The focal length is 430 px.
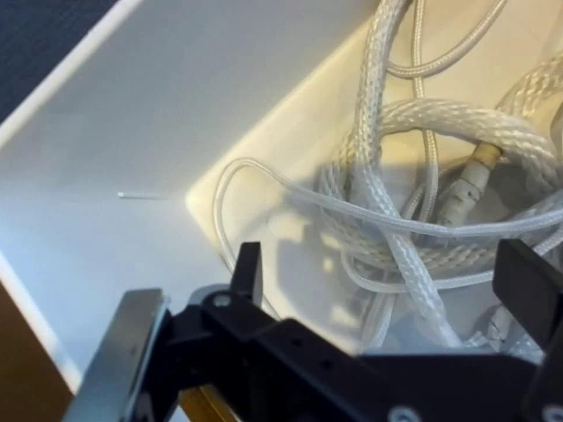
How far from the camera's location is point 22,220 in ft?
0.609

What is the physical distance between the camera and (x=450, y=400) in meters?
0.080

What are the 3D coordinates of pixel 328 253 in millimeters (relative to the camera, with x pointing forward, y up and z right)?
(289, -29, 32)

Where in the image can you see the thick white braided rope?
(368, 146)

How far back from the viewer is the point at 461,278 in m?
0.255

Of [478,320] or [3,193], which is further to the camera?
[478,320]

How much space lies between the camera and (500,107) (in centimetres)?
26.0

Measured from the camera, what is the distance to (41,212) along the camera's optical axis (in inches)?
7.75

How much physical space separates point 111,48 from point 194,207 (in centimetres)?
15.0

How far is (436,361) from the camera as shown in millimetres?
90

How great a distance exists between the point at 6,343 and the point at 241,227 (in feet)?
0.489

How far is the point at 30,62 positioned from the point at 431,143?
1105mm

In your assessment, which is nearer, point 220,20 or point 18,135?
point 18,135

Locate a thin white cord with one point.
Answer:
[455, 231]

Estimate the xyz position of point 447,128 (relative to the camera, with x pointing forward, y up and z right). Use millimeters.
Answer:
(257, 50, 101)

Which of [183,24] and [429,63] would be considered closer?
[183,24]

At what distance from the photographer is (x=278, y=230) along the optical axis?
0.296 metres

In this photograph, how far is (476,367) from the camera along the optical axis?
0.287ft

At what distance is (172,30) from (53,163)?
0.079m
